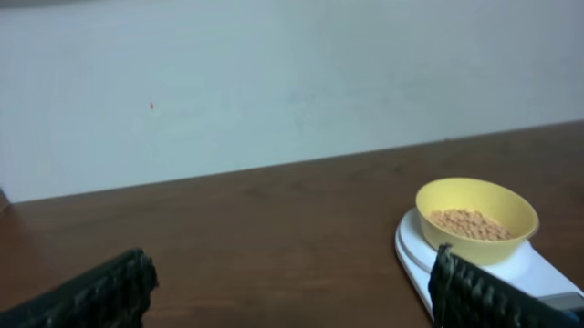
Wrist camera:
> How should the TCP move vertically in its camera image, up or down, to point straight at the scale @ 526,271?
down
> how far forward must the claw go to be level with the bowl @ 453,192
about 0.255 meters
> How far in front of the end effector tip, along its axis, is the scale @ 526,271?
about 0.164 meters
> Does reaching the scale @ 526,271 mean moving the hand left or right?
right
> How much left-right adjustment before the fingers are lined up with the bowl @ 453,192?
right by 0.203 meters
